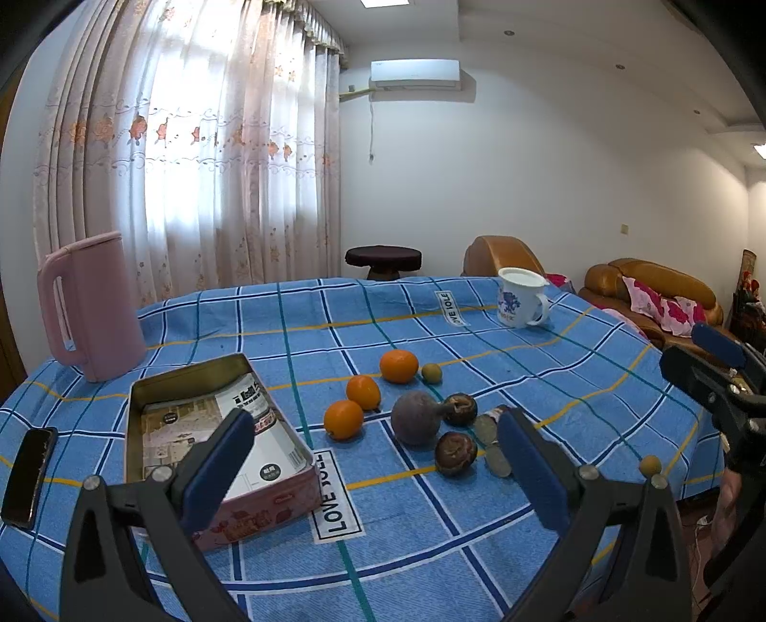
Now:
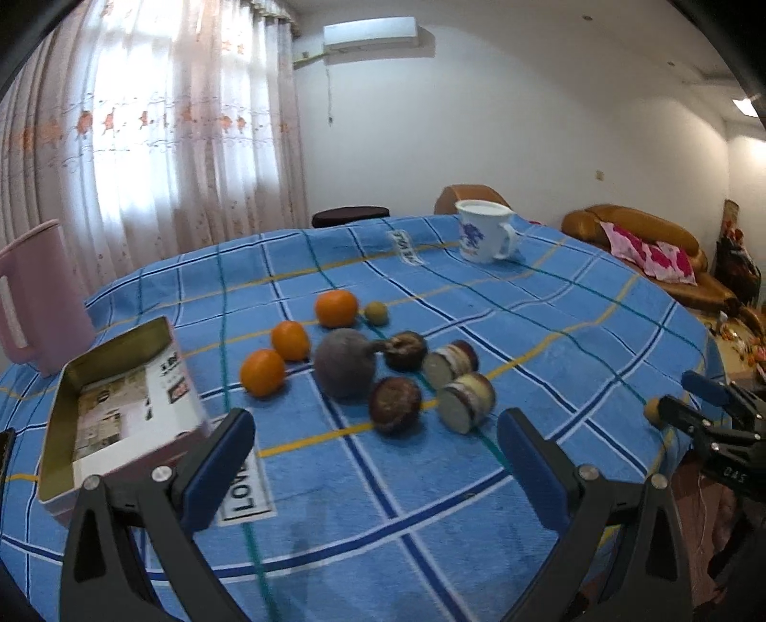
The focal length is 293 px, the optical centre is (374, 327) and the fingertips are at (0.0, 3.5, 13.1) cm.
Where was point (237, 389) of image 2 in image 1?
[316, 430]
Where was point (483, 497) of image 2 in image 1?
[517, 523]
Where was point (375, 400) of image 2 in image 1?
[441, 449]
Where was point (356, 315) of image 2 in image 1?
[415, 374]
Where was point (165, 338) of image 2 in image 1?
[237, 373]
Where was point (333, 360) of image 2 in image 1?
[411, 417]
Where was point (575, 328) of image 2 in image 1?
[591, 396]
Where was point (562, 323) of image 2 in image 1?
[581, 390]
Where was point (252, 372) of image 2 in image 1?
[335, 418]
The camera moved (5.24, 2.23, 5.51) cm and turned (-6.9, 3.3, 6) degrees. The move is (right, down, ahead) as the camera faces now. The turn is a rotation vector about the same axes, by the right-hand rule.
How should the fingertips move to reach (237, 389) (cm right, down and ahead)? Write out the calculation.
Match in image 1: (316, 430)
Lens distortion: too large to triangulate
Depth by eye ≈ 22.6 cm
Right of the camera ≈ -11.7 cm
Down from the camera ≈ 5.3 cm
From the fingertips = (right, down, depth) - fingertips = (-11.7, 5.3, 22.6) - (0.0, 3.5, 13.1) = (-11.7, 1.8, 9.5) cm
Between the fingers? no
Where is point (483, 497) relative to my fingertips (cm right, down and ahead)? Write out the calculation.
Match in image 1: (517, 523)
Lens distortion: too large to triangulate
Depth by eye ≈ 13.6 cm
Right of the camera ≈ 6.1 cm
Down from the camera ≈ 9.6 cm
From the fingertips = (right, down, depth) - fingertips = (6.1, 9.6, 13.6) - (0.0, 3.5, 13.1) = (6.1, 6.1, 0.5) cm
Between the fingers? no
